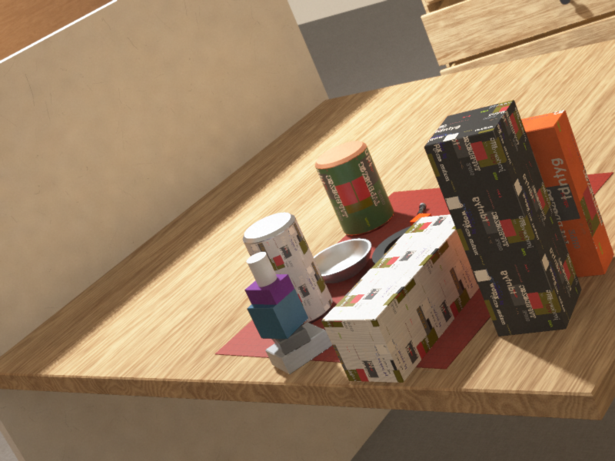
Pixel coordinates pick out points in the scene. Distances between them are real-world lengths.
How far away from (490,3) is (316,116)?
0.81 meters

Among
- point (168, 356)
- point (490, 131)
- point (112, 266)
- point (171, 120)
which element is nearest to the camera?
point (490, 131)

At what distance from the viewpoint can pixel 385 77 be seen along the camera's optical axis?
4.80 m

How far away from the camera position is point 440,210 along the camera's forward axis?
1351 millimetres

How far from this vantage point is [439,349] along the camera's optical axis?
3.377 ft

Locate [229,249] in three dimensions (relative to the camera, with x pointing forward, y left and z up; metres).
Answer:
(1.549, 0.117, -0.028)

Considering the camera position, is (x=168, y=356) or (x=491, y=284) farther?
(x=168, y=356)

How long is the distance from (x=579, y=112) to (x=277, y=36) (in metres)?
0.75

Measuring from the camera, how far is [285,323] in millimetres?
1099

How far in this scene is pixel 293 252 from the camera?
117.2cm

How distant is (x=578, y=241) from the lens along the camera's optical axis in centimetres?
102.5

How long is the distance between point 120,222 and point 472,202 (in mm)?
897

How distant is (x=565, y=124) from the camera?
99.7 centimetres

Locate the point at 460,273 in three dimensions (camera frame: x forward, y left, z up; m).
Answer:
(1.086, -0.160, -0.046)

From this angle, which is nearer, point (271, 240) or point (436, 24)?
point (271, 240)

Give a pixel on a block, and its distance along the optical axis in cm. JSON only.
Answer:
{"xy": [300, 353], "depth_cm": 111.2}

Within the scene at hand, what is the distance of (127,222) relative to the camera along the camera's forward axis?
5.666 feet

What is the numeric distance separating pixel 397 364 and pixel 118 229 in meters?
0.83
